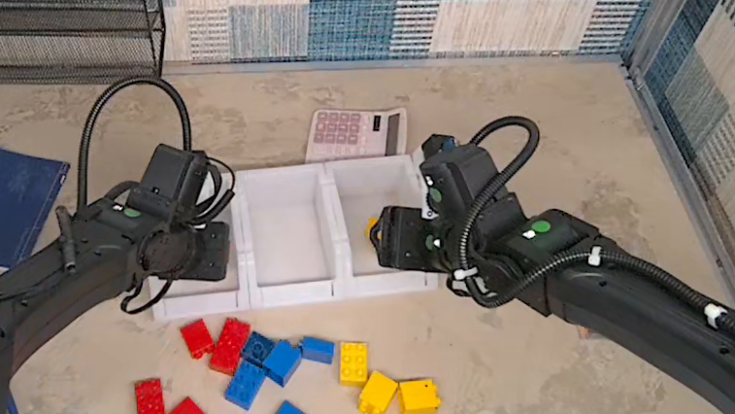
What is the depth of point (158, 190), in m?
0.725
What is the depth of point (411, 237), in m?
0.777
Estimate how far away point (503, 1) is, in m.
1.184
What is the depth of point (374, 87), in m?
1.202
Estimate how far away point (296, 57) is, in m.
1.256
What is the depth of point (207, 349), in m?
0.912
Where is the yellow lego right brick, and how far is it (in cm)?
(418, 398), 85.6 cm
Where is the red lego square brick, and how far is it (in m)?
(198, 339), 0.914 m
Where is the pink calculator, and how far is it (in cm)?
(335, 132), 112.0 cm
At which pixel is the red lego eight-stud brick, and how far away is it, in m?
(233, 336), 0.910 m
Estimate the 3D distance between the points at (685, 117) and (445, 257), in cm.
65.1
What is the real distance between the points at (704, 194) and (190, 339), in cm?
79.5
